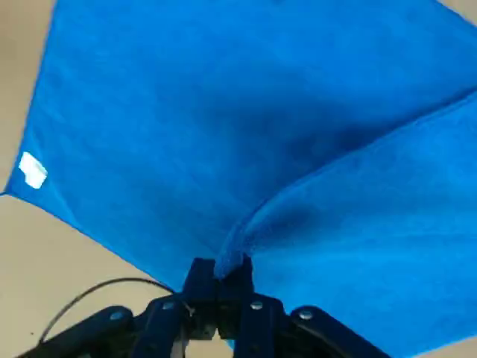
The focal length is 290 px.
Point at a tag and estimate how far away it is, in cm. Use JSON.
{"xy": [31, 170], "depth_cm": 29.9}
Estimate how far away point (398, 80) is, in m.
0.202
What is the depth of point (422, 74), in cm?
19.8
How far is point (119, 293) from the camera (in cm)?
35.2
